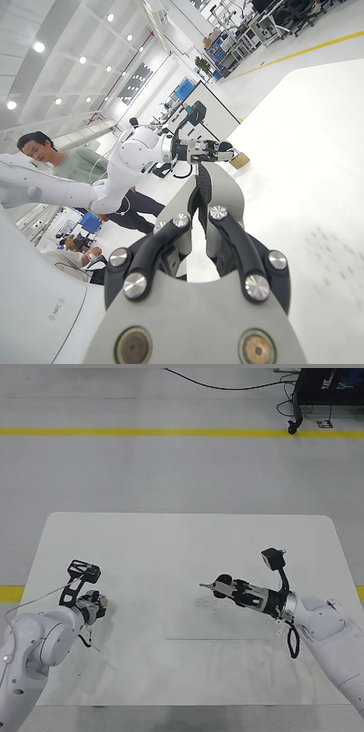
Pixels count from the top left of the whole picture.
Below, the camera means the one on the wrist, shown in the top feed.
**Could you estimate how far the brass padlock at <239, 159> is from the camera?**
Roughly 42.6 centimeters from the viewpoint.

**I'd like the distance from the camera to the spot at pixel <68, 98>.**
441.9 centimeters or so.

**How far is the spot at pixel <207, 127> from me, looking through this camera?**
That's 217.7 centimeters.

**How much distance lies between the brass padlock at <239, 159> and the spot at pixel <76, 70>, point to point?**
Somewhere around 520.6 centimeters.

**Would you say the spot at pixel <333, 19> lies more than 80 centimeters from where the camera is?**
Yes.

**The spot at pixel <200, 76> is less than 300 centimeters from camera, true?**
No.

